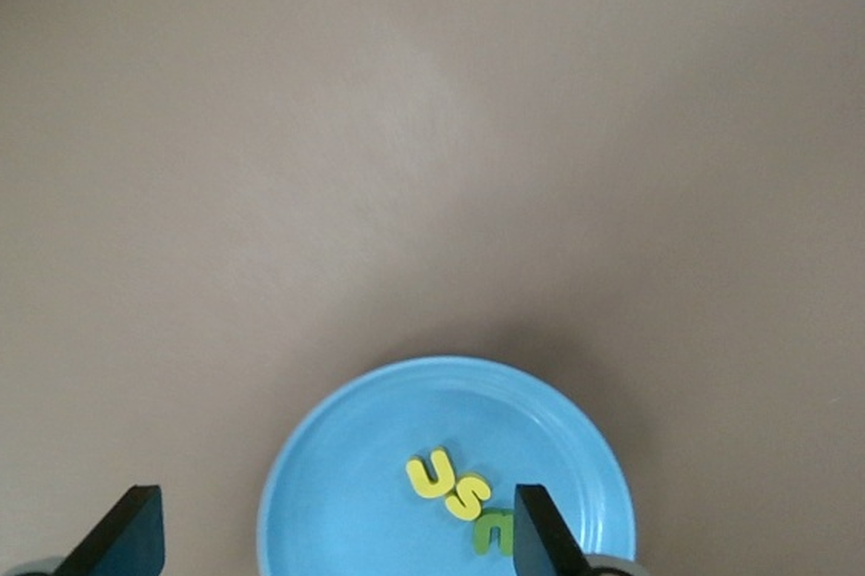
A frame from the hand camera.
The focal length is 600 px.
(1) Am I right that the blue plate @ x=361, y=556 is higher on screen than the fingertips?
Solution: no
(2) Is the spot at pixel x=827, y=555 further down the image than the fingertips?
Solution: yes
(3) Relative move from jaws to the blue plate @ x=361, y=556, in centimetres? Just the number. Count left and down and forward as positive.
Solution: -0.1, 11.3, 16.2
